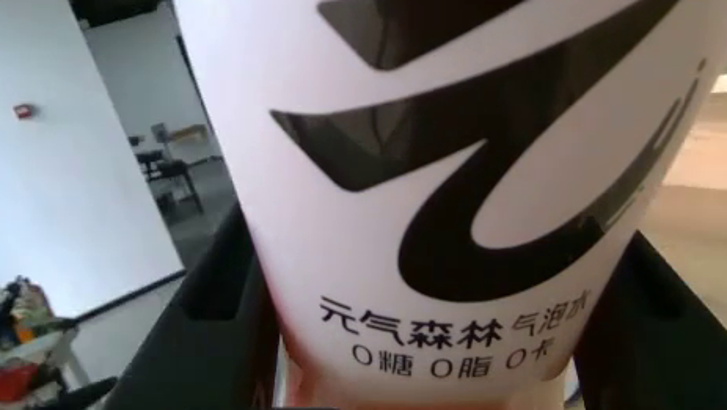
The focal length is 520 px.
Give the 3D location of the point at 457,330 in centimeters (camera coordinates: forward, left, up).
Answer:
(7.2, -1.3, -1.8)

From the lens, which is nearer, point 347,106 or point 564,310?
point 347,106

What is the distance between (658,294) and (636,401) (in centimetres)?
2.1

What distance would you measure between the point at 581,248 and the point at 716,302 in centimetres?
49.5

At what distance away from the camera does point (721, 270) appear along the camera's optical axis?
0.499 m

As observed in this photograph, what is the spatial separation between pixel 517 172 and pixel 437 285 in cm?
1.9

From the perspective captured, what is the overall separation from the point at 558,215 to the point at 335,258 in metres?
0.028

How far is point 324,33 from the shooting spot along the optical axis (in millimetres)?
47

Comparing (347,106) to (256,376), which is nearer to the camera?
(347,106)

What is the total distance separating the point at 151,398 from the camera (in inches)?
2.73

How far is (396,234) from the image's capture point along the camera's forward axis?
0.202ft

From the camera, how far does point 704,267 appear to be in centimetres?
51.2

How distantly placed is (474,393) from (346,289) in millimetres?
30

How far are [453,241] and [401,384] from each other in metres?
0.031

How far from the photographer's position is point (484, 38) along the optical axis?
4.6 cm

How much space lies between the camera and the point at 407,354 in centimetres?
7.6

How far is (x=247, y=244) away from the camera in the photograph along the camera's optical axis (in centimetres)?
9.8

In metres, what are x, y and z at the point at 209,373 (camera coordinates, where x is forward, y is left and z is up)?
(0.073, 0.021, -0.023)

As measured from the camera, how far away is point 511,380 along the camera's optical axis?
0.267ft

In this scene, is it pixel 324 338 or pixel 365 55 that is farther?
pixel 324 338

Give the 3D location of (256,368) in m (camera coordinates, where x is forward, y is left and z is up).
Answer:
(0.079, 0.016, -0.025)
